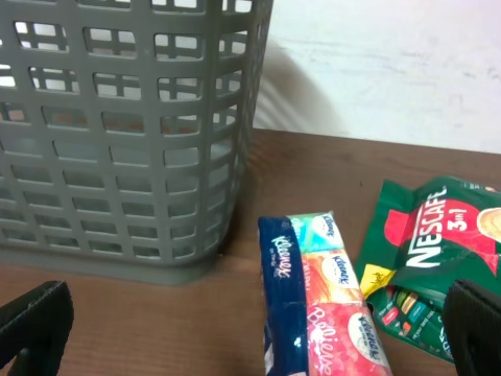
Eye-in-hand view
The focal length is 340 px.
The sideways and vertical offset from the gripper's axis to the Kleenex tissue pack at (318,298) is 4.0 cm to the right and 9.7 cm down.
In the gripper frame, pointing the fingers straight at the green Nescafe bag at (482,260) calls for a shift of 17.2 cm to the right and 9.1 cm down.
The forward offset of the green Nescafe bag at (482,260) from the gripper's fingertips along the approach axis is 14.4 cm.
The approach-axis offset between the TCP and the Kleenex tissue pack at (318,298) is 11.1 cm.
